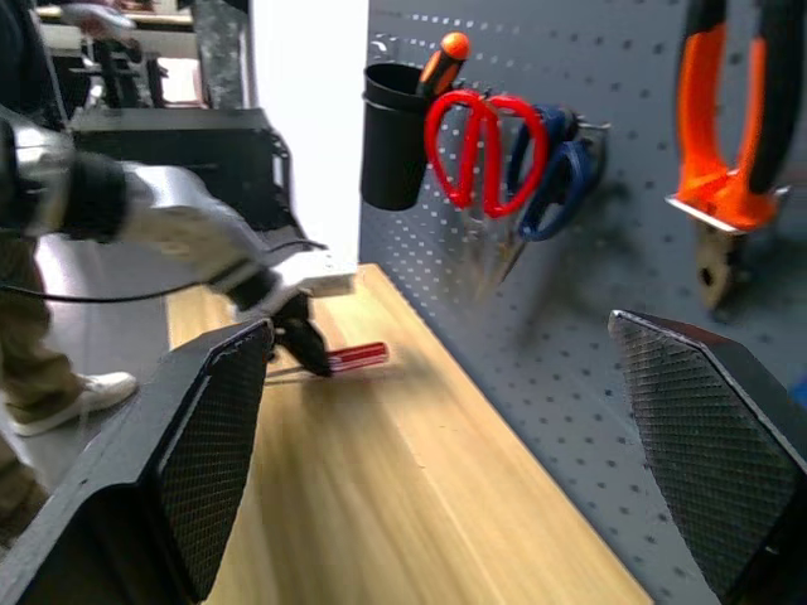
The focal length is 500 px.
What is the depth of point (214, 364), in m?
0.074
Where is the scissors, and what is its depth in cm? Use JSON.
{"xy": [486, 107], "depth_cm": 31.5}
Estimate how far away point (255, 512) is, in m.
0.386
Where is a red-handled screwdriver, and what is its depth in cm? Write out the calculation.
Position in the image: (444, 66)
Endpoints: (424, 96), (464, 34)
Size in pixels = √((464 - 424)² + (96 - 34)²) = 74 px
Real size ≈ 5.6 cm
Distance = focal length × real size / size in pixels = 500 × 5.6 / 74 = 37.8 cm
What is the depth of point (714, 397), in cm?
7.1
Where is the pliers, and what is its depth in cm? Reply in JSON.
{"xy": [733, 202], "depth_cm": 22.7}
